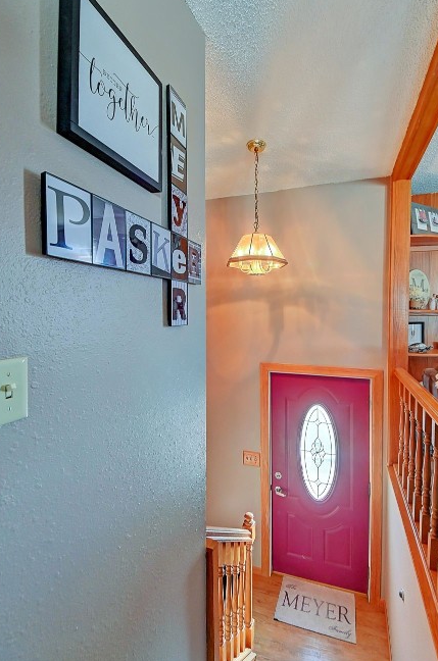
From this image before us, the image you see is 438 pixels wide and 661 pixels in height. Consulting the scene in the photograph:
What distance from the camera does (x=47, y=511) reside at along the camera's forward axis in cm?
68

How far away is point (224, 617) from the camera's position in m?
2.01

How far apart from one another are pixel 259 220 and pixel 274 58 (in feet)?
5.31

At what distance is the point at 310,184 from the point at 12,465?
294 cm

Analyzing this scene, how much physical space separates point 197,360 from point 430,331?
2.51m

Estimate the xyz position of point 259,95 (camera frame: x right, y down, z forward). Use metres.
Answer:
(0.21, -1.18, 1.71)

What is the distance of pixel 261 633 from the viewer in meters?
2.56

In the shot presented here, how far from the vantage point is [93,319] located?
803mm

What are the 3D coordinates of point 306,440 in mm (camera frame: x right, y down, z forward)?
(787, 980, 3001)

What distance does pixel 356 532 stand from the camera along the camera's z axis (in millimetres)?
2818

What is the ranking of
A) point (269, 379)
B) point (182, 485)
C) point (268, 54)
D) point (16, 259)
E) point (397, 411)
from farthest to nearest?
point (269, 379) → point (397, 411) → point (268, 54) → point (182, 485) → point (16, 259)

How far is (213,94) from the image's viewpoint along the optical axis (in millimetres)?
1707

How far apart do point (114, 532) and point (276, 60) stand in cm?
188

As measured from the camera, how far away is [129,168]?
89 centimetres

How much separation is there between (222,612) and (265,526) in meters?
1.14

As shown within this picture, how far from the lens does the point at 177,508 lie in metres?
1.18

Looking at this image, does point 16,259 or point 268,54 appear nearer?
point 16,259

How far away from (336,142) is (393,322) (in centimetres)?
137

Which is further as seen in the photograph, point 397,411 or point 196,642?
point 397,411

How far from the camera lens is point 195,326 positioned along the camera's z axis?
1335 mm

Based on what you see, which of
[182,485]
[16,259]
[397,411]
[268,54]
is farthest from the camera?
[397,411]

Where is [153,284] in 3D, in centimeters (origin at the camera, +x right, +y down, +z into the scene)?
(-20, -14, 105)
